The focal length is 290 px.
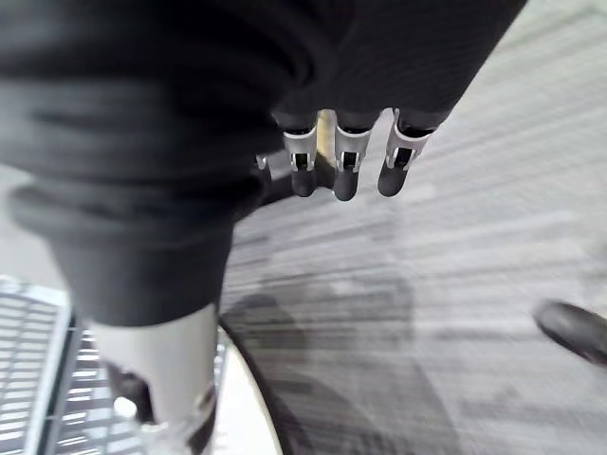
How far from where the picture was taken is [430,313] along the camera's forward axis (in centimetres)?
59.1

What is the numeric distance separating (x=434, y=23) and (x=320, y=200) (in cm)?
77.2

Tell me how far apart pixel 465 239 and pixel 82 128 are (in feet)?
2.216

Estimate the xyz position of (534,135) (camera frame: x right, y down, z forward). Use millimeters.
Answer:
(484, -211, 578)

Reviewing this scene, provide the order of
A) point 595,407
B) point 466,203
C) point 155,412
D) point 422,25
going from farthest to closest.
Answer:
1. point 466,203
2. point 595,407
3. point 155,412
4. point 422,25

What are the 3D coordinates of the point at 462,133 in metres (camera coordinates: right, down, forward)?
(0.382, -0.243, 0.659)

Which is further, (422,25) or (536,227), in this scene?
(536,227)

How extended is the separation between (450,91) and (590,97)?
0.727m

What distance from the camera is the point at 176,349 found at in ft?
0.398

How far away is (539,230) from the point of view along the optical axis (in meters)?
0.539

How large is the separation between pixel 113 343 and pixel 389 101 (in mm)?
133

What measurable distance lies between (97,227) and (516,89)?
0.819m

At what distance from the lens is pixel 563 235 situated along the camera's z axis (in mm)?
517

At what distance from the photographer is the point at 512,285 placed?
1.762 feet

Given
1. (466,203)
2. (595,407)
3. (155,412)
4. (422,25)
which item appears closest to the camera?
(422,25)

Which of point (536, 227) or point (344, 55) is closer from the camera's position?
point (344, 55)

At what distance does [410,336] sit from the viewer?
59.9cm

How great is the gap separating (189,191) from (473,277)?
64.4 cm

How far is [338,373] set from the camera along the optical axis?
2.200 ft

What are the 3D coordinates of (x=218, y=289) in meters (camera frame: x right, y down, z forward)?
(-0.031, 0.020, 0.114)

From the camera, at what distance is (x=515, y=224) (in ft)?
1.841

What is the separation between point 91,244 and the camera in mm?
74

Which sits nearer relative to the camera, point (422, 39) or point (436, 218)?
point (422, 39)
